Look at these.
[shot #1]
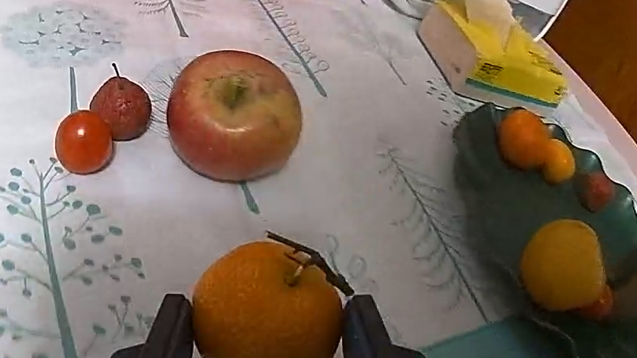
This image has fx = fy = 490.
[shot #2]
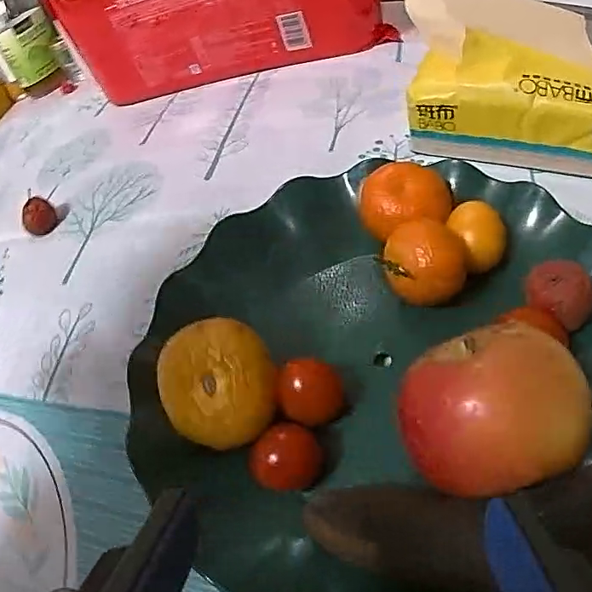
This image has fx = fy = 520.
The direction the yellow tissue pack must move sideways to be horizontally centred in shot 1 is left.
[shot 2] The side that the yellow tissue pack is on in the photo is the right.
